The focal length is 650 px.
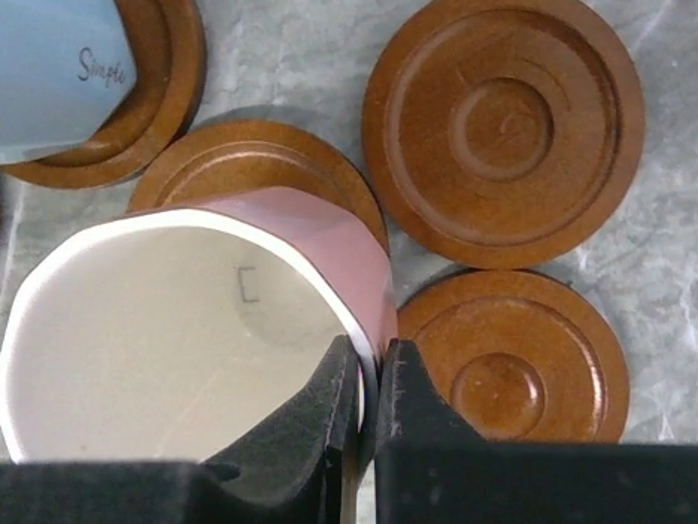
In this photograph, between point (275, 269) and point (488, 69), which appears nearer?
point (275, 269)

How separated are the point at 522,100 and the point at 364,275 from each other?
0.425ft

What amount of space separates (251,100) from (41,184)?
9.2 centimetres

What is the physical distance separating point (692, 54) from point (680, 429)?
156mm

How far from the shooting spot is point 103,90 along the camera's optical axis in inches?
8.82

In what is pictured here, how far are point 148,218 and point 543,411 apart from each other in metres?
0.19

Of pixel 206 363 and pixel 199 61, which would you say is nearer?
pixel 206 363

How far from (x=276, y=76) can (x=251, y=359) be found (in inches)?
4.66

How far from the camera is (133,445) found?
0.554 feet

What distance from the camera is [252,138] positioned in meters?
0.26

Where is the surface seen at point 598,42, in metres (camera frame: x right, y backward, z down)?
(0.094, -0.237, -0.083)

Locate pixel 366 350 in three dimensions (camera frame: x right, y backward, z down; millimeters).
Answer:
(4, -127, 17)

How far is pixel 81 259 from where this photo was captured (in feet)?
0.46

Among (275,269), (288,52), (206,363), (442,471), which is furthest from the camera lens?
(288,52)

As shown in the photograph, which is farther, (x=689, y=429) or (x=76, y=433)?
(x=689, y=429)

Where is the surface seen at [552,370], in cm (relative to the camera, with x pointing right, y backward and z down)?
(8.5, -26.1, 4.5)

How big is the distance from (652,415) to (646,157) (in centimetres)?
11.1

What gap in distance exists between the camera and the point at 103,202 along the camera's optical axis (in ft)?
0.93

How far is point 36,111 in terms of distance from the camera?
0.633ft

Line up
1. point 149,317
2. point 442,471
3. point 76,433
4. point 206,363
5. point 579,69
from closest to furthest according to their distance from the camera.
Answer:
point 442,471, point 76,433, point 149,317, point 206,363, point 579,69

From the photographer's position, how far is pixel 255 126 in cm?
25.9

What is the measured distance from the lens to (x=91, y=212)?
285mm

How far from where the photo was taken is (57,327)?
14.9 cm
